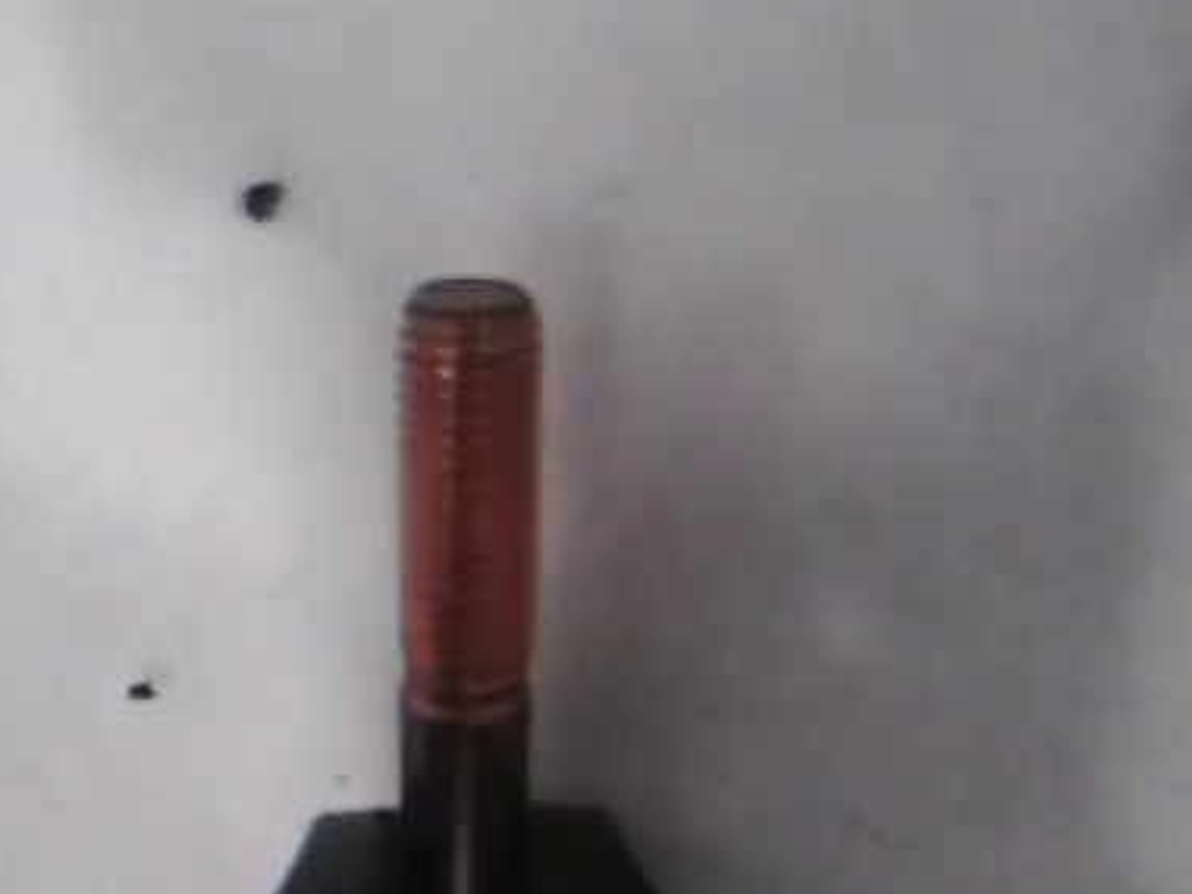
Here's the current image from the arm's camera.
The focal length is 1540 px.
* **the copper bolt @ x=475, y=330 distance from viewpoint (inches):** 3.8
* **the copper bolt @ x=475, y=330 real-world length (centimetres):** 3.0
